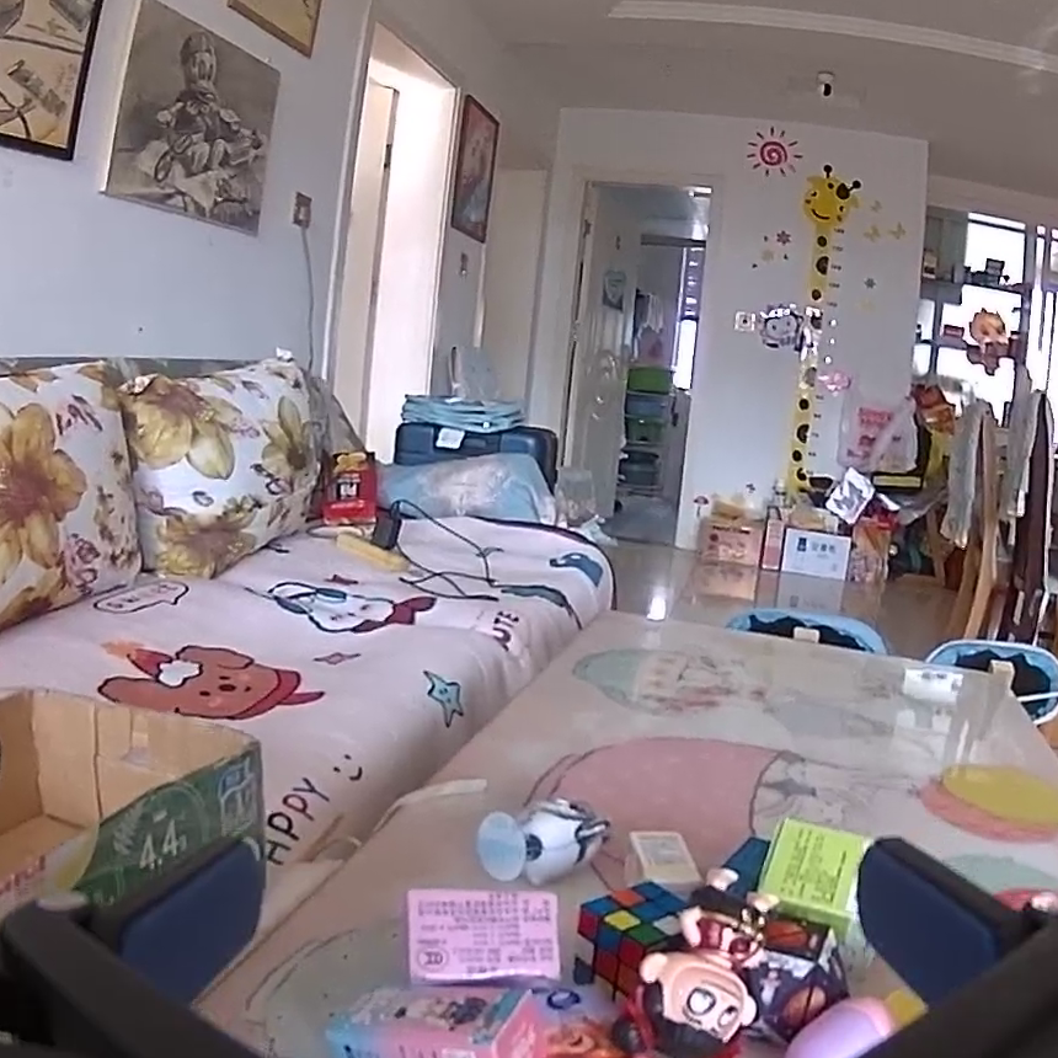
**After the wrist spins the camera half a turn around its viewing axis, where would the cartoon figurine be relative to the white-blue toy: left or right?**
left

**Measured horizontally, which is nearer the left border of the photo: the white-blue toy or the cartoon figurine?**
the white-blue toy

